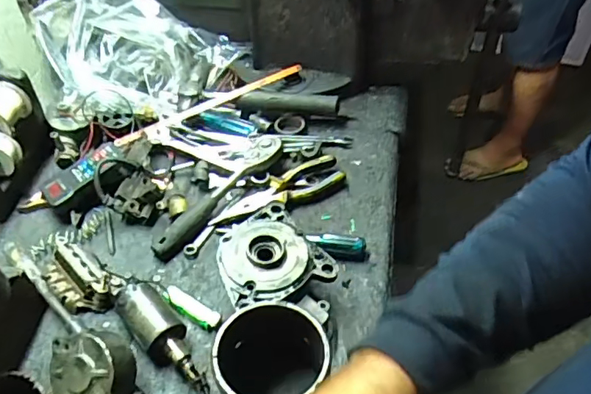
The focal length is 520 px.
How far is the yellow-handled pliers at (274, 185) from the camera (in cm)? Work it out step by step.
Edges: (208, 223), (334, 166)
True size parallel to the image plane ≈ 19.1 cm
Size in pixels = √((334 − 208)² + (223 − 166)²) = 138 px
Distance = focal length × true size ÷ size in pixels = 520 × 19.1 ÷ 138 = 72.0 cm
